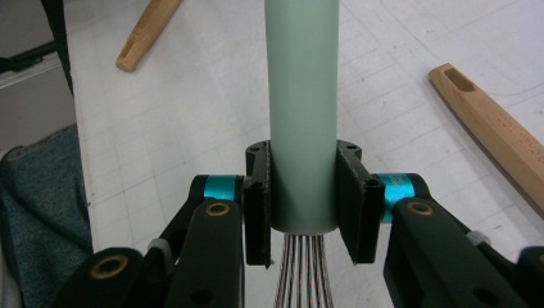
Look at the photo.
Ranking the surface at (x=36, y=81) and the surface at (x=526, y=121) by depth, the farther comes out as the surface at (x=36, y=81).
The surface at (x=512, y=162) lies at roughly 15 centimeters from the camera.
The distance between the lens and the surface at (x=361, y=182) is 8 centimeters.
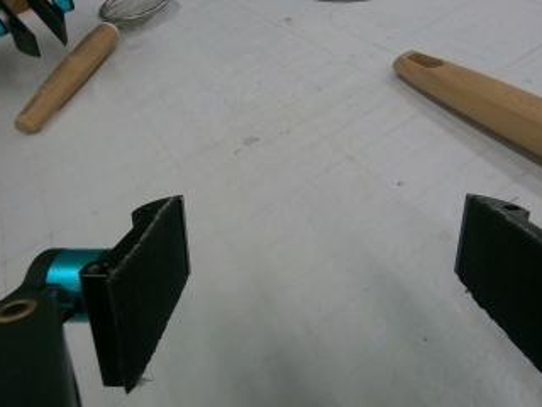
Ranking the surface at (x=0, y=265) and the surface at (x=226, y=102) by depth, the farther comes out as the surface at (x=226, y=102).
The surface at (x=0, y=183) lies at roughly 23 centimeters from the camera.
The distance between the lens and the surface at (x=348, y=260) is 14 centimeters.
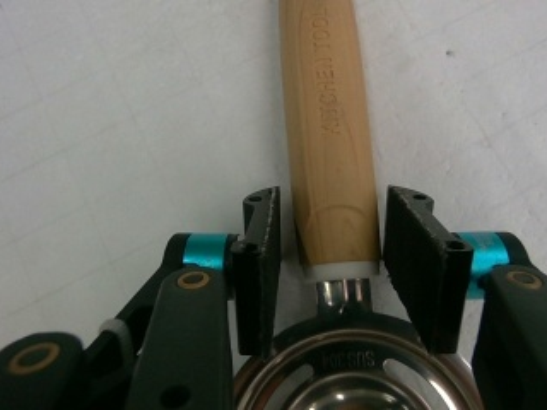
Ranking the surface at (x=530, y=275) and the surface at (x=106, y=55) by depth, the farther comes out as the surface at (x=106, y=55).
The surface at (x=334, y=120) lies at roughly 11 centimeters from the camera.
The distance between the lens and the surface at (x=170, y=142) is 12 centimeters.
